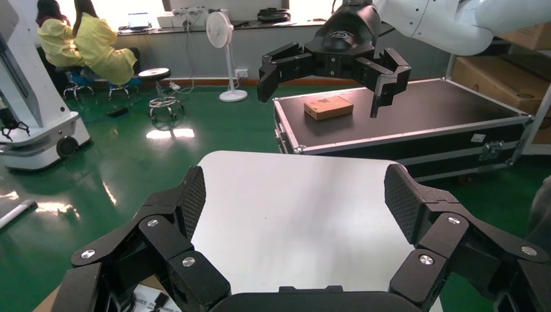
Find the distance between the surface at 19,121 and the camera. Answer: 2.07 metres
What is the depth value of the surface at 457,164? Answer: 1.61 metres
Estimate the camera's range to the surface at 95,97. Answer: 3.55 metres
Can you tell if the surface at 253,110 is closer to the camera than the surface at 121,162? Answer: no
Determine whether the surface at 482,212 is located at a distance greater than 1 metre from the camera. Answer: yes
